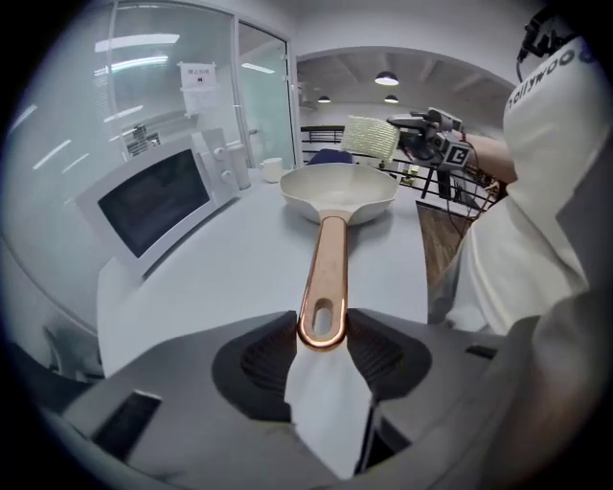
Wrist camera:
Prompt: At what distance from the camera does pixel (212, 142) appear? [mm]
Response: 331 mm

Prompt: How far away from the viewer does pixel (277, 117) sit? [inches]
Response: 64.1 in

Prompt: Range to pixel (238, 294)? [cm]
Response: 23.5 cm

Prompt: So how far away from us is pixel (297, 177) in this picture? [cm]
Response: 44.9 cm

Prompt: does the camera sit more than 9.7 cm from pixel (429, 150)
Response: yes

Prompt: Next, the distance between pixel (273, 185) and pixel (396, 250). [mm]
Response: 545 mm

